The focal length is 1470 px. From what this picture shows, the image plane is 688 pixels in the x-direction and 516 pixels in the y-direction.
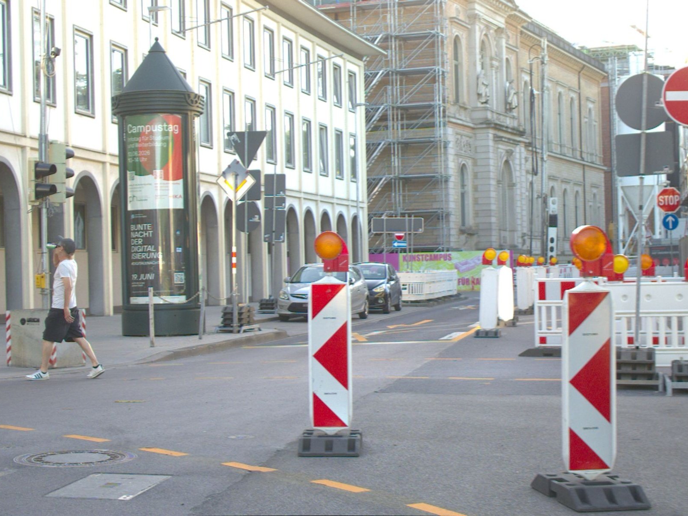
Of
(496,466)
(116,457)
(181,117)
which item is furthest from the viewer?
(181,117)

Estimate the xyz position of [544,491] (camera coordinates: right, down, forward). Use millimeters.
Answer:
(1155, 1337, 8531)

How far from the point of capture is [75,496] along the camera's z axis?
8.70 m

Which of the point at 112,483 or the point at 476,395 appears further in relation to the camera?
the point at 476,395

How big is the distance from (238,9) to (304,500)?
4332 cm

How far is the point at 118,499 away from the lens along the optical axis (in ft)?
28.4

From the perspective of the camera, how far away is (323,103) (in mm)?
61219

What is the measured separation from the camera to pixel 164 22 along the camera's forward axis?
41.8m

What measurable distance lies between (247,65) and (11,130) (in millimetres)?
19698

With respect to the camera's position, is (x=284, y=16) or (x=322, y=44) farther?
(x=322, y=44)

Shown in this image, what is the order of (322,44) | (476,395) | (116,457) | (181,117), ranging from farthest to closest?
(322,44), (181,117), (476,395), (116,457)

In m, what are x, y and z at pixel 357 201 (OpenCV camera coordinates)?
(0.64, -2.50, 66.25)

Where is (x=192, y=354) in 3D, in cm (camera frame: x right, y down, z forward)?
(-227, 144, 2203)

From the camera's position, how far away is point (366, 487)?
901 centimetres

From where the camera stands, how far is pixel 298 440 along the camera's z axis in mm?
10939

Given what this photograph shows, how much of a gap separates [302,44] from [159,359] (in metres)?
39.0

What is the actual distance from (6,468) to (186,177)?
55.7 ft

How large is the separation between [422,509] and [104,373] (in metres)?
9.90

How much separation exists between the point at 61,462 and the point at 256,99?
139 ft

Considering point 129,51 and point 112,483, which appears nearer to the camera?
point 112,483

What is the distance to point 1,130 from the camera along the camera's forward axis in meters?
31.8

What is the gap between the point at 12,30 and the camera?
3343 cm

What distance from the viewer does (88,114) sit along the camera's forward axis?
37.2m
